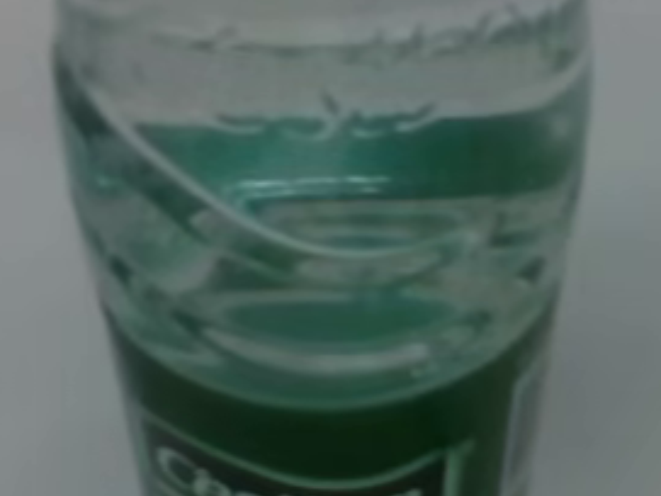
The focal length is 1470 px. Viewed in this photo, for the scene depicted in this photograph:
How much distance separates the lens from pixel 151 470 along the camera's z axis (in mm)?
187

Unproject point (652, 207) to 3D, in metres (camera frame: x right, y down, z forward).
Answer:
(0.064, -0.008, 0.290)

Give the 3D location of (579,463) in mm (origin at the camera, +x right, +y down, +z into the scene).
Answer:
(43, 37, 251)

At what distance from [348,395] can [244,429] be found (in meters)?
0.014

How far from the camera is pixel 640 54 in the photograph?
0.320m

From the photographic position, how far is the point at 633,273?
27.9 centimetres

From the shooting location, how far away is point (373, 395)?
0.159 m

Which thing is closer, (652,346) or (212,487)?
(212,487)

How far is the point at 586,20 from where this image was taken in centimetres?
32.1

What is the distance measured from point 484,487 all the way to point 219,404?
0.041m

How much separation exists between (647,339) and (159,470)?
116mm

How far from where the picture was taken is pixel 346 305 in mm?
155

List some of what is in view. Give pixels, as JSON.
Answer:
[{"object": "bottle", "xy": [326, 222]}]

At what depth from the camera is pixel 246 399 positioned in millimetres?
159

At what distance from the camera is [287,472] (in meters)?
0.168

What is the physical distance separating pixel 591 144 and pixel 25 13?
0.419 feet
